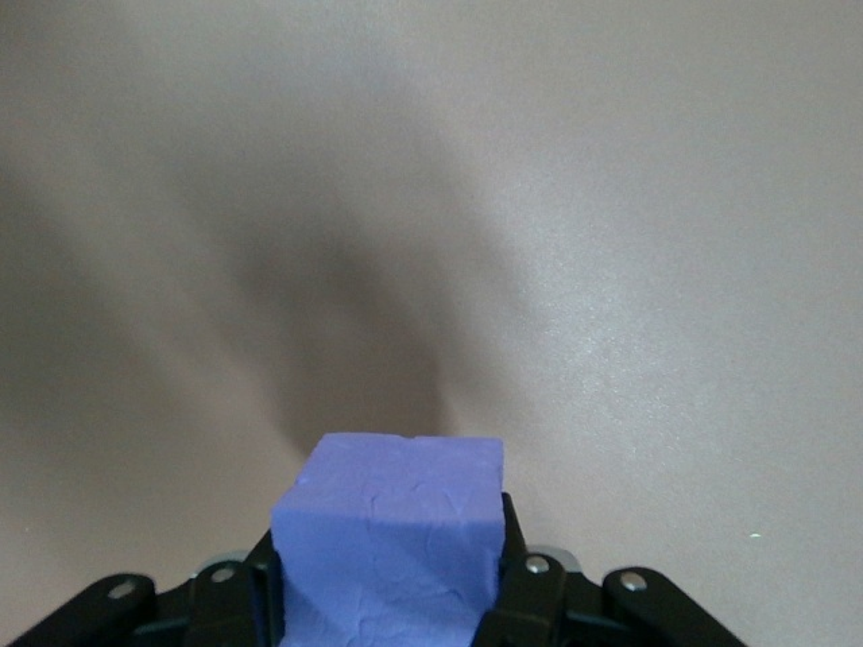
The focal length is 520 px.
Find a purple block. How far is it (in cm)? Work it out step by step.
Location: (387, 525)
Edge pixels: (274, 539), (503, 539)
Span in pixels = 503 - 274 = 229 px
True span ~ 5.6 cm
Distance from the camera = focal length * true span / span in pixels = 520 * 5.6 / 229 = 12.7 cm
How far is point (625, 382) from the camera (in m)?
0.23
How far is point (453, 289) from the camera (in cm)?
23.0
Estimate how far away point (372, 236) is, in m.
0.23
